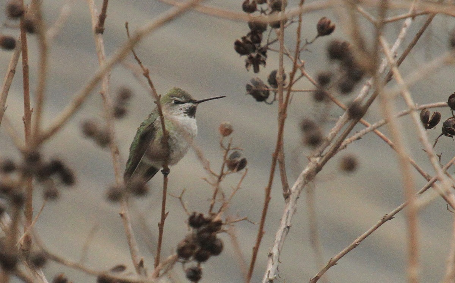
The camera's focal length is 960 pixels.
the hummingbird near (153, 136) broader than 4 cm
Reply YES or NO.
NO
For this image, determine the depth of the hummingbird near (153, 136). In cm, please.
50.6 cm
